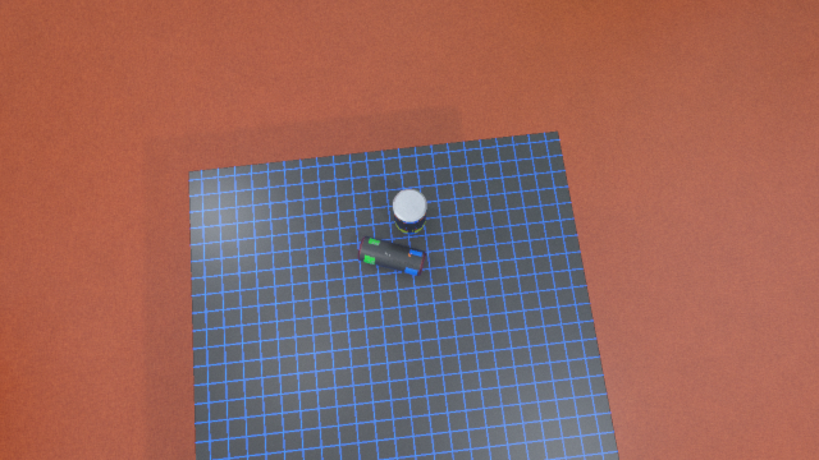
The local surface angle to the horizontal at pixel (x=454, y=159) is 0°.
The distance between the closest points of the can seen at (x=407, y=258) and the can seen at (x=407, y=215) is 3.0 centimeters.
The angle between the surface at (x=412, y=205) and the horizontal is 0°.
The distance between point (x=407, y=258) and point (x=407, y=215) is 10.0 centimeters.
